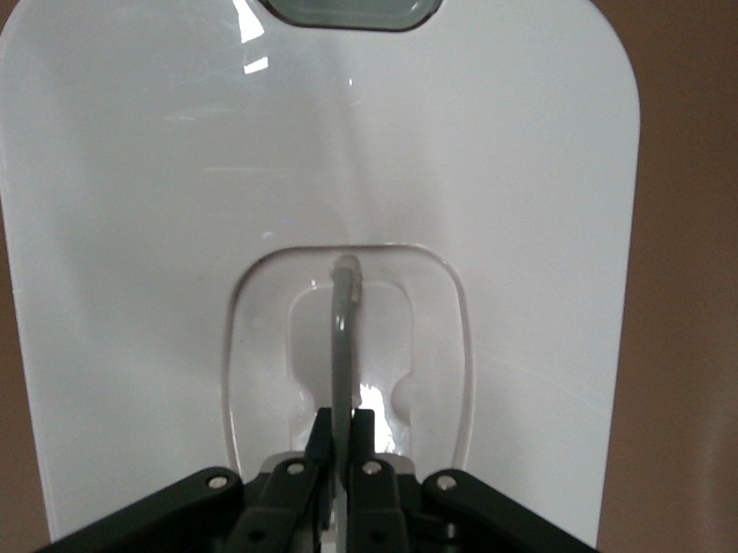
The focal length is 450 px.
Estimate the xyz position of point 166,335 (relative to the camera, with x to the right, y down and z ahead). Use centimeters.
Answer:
(-7.6, 2.0, 16.4)

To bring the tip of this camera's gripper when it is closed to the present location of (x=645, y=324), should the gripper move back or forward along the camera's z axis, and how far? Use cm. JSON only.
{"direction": "forward", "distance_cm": 25.6}

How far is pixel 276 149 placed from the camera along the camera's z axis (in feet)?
0.498

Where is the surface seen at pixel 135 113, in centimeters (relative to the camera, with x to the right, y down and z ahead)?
(-7.8, -5.5, 14.6)

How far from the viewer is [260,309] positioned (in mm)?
163

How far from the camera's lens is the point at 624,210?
165mm

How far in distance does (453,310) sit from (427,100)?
0.075 meters

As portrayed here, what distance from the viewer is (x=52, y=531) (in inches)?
6.66

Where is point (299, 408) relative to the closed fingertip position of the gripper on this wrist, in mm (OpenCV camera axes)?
(-17, -14, 4)

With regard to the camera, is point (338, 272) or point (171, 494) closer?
point (171, 494)

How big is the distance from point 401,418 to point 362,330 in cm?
3.9

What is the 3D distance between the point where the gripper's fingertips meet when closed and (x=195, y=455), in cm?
5.8

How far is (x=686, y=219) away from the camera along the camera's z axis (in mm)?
403

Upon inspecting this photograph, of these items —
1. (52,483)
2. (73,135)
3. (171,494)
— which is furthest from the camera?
(52,483)

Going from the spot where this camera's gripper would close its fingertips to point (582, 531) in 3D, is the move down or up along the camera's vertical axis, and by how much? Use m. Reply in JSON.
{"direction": "down", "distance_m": 0.043}

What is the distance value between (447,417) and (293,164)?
112 millimetres

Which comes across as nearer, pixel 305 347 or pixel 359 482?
pixel 359 482

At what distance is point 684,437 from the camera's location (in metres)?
0.439

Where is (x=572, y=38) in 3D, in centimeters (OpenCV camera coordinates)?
(6.8, -8.3, 15.1)

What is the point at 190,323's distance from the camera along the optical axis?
164 mm

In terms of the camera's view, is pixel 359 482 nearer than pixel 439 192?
Yes

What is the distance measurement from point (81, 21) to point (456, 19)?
117 millimetres

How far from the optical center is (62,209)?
14.5cm

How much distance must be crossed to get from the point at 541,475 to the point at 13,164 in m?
0.217

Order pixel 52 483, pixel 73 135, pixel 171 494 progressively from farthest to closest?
1. pixel 52 483
2. pixel 73 135
3. pixel 171 494

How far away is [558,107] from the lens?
15.6 centimetres

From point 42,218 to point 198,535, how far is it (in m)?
0.111
